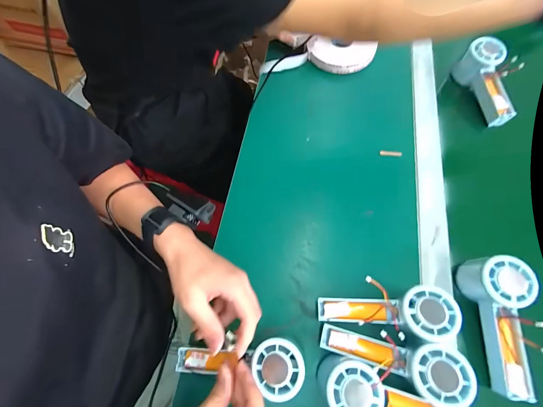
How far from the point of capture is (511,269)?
31.2 cm

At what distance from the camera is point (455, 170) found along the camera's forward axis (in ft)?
2.093

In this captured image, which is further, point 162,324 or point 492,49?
point 492,49

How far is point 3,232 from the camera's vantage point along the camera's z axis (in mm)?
175

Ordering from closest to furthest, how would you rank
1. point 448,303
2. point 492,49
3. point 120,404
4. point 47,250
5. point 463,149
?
point 47,250, point 448,303, point 120,404, point 492,49, point 463,149

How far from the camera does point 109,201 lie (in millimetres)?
320

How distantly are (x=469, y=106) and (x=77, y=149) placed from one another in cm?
66.5

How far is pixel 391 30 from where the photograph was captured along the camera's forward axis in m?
0.304

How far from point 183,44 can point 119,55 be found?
4.57 inches

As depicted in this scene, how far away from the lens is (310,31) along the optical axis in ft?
1.038

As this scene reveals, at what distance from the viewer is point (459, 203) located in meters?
0.654

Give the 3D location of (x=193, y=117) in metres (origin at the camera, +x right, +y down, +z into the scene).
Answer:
(-0.168, -0.184, 0.546)

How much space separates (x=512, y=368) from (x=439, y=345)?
0.097 meters

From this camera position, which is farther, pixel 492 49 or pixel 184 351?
pixel 492 49

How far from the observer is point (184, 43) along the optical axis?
0.406m

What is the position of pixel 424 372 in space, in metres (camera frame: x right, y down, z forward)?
(0.157, 0.174, 0.273)

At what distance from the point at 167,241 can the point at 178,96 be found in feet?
1.122

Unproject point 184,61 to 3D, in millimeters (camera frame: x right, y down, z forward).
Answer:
(-153, -247, 444)

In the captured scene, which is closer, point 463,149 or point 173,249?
point 173,249

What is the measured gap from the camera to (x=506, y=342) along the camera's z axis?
1.008ft

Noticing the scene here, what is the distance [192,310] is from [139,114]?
0.414 metres

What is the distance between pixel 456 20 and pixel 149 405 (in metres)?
0.611

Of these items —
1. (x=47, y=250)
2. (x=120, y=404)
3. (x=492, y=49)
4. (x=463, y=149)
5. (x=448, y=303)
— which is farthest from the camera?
(x=463, y=149)
